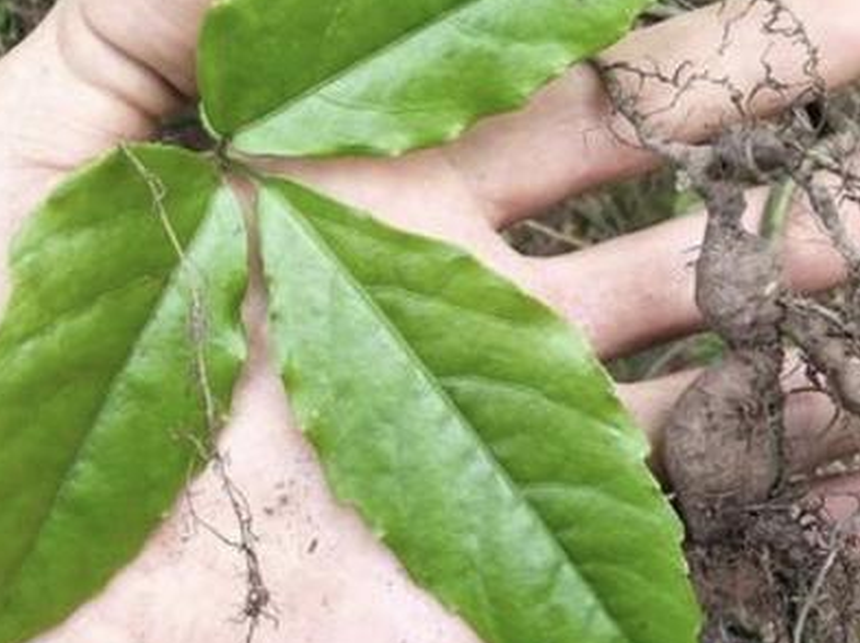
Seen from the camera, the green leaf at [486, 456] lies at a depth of 0.39 metres.
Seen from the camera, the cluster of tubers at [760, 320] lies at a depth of 0.40 metres.
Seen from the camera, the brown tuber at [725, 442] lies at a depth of 0.41 metres.
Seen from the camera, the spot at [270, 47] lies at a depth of 0.38 metres.
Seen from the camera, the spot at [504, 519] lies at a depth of 0.39 metres.
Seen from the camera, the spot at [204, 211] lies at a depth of 0.39 metres.
